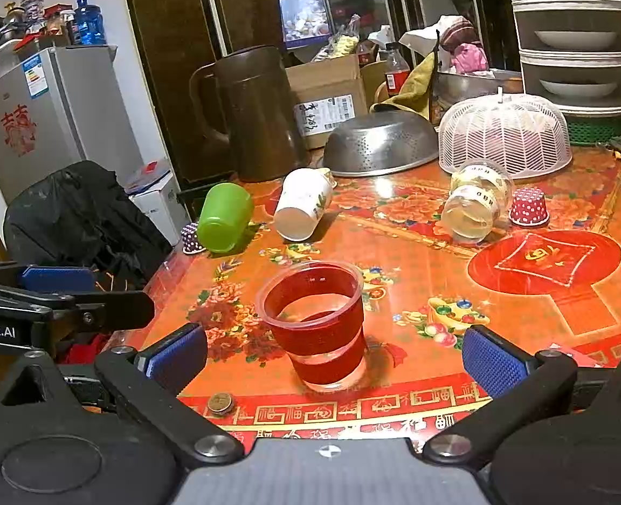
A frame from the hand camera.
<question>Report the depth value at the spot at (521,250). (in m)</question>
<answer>Looks like 0.367 m.</answer>
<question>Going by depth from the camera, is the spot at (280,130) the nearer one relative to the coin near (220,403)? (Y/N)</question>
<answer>N.</answer>
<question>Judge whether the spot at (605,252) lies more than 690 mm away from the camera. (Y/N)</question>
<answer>N.</answer>
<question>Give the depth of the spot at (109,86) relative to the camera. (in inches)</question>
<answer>Close to 63.4 in.</answer>
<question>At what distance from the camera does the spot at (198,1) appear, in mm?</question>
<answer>Looks like 1119 mm.</answer>
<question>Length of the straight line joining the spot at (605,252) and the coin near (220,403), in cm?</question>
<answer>37.9 cm</answer>
